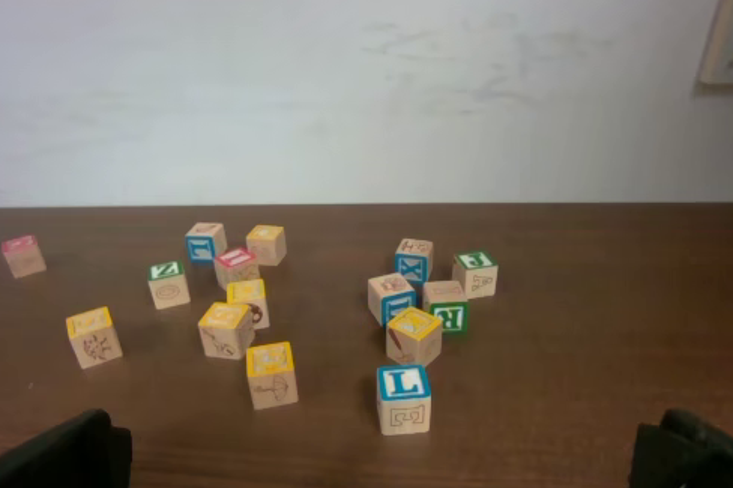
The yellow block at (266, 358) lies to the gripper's left.
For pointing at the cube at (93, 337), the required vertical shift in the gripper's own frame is down.
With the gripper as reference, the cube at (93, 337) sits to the left.
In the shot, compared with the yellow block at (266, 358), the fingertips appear lower.
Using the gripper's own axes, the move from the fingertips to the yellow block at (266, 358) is 6.2 cm left, 12.7 cm down and 20.3 cm forward.
